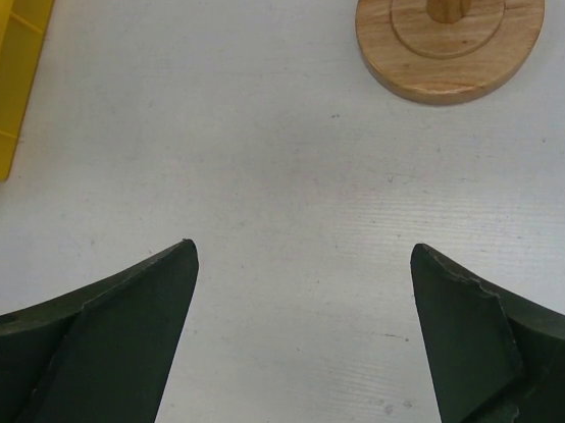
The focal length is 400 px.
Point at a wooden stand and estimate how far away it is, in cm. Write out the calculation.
Location: (449, 27)
Edge pixels: (357, 31), (540, 31)
Span in the image = 540 − 357 = 183 px
Actual span ≈ 14.8 cm
Distance from the camera = focal length × actual span ÷ span in the image = 400 × 14.8 ÷ 183 = 32.3 cm
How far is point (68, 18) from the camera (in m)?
0.457
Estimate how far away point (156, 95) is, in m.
0.412
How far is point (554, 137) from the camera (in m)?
0.320
